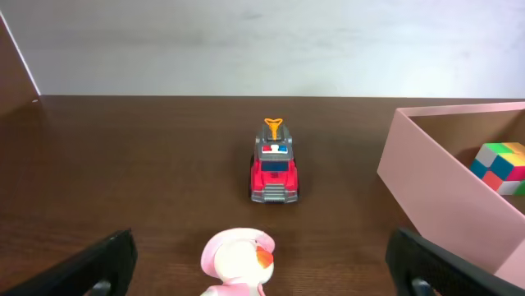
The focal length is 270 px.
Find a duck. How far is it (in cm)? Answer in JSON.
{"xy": [238, 259], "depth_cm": 22.9}
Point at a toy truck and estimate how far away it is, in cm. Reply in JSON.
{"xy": [276, 168], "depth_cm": 32.1}
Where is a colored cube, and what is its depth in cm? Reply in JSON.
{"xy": [501, 164], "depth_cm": 33.5}
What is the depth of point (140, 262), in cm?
27.5
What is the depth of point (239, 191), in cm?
36.3
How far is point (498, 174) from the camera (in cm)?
34.2
